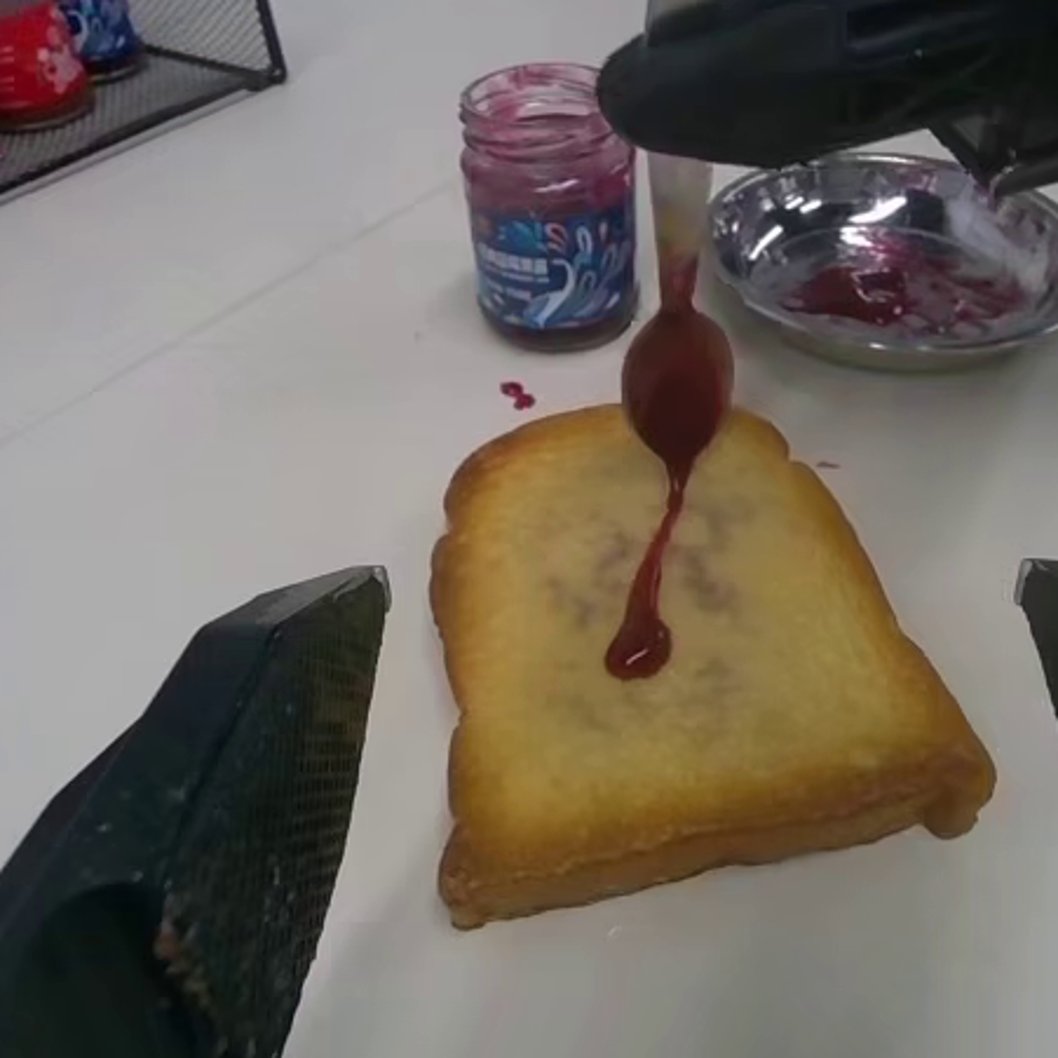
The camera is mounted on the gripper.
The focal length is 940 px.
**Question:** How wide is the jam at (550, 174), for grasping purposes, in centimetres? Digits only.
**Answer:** 5.2

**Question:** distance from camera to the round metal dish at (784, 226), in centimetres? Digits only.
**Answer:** 36.3

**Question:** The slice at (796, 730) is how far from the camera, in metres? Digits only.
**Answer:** 0.192

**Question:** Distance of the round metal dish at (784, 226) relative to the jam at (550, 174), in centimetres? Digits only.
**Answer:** 12.0

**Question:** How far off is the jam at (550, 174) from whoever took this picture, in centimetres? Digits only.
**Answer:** 27.9

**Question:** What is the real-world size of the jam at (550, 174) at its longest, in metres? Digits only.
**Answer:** 0.090

